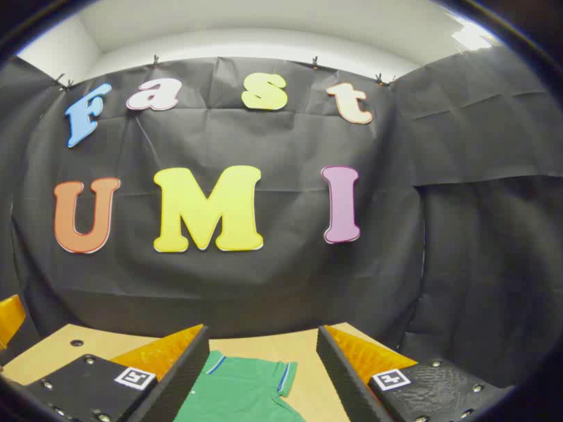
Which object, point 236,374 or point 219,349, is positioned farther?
point 219,349

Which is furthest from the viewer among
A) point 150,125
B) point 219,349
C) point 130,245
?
point 150,125

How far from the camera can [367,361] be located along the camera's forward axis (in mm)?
84

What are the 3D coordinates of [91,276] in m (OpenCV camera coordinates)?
(-0.652, 0.238, 0.518)

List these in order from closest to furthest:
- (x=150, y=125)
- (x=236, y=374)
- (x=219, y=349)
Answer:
(x=236, y=374) → (x=219, y=349) → (x=150, y=125)

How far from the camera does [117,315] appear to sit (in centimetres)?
52.3

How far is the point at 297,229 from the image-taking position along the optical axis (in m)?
0.755

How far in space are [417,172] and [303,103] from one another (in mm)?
619

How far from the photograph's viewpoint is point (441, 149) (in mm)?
756

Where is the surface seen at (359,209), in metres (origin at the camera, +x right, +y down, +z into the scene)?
(0.308, -0.009, 0.832)

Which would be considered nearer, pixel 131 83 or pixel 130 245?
pixel 130 245

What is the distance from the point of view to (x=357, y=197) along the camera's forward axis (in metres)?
0.831

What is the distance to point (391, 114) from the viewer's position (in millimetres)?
942

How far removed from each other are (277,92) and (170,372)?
3.368 ft

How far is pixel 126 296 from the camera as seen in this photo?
1.801 ft

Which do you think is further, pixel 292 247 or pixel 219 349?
pixel 292 247

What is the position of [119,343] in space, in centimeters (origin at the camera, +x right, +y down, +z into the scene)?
(-52.6, 48.1, 44.9)

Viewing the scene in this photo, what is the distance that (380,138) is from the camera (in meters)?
0.897

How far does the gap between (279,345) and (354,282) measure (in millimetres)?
396

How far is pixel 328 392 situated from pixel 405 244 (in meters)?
0.726

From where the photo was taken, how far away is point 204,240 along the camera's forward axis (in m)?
0.664

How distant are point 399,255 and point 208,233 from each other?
764 millimetres

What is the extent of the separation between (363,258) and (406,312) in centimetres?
40.9
